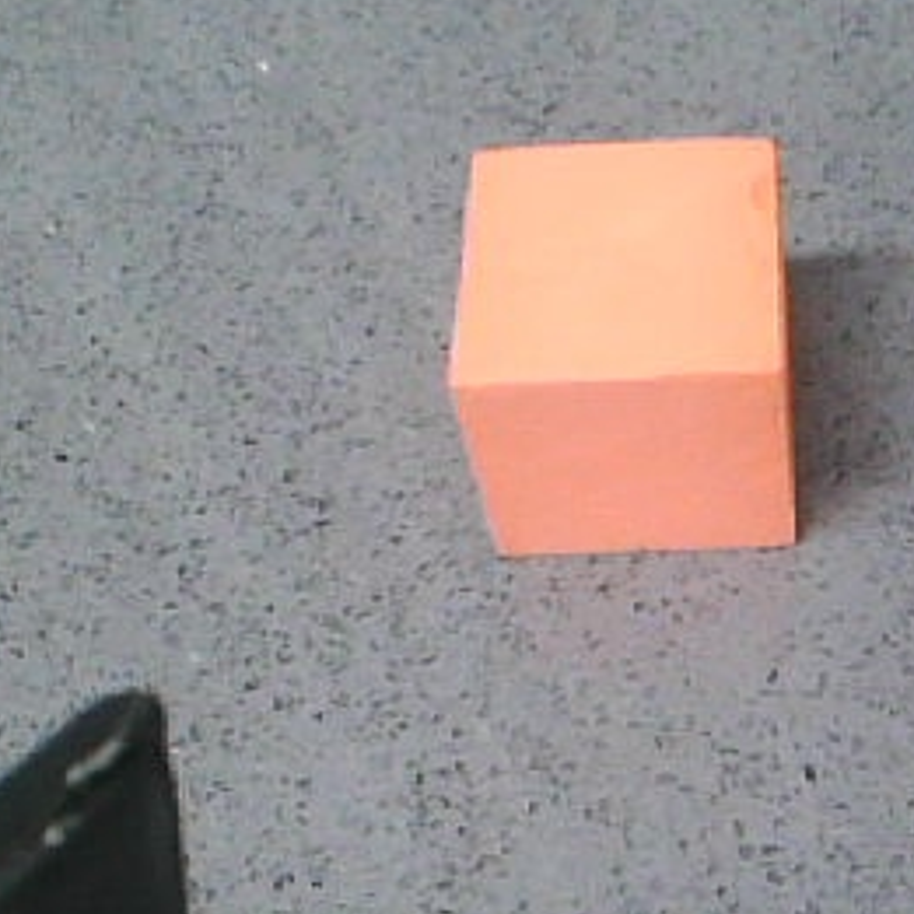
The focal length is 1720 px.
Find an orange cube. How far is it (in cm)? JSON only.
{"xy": [618, 351], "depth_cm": 30.7}
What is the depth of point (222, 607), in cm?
35.0
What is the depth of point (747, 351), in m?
0.305
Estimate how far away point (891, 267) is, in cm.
39.3
